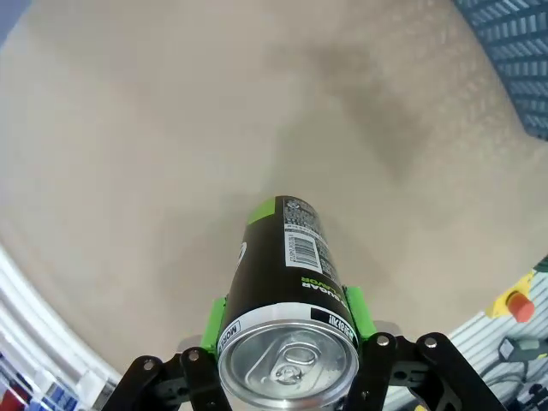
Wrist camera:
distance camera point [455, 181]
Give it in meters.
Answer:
0.249 meters.
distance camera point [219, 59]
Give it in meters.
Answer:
0.224 meters.
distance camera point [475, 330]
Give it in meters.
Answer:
0.468 meters.
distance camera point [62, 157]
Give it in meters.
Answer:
0.253 meters.
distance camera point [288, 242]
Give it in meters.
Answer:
0.161 meters.
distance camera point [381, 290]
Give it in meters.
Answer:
0.287 meters.
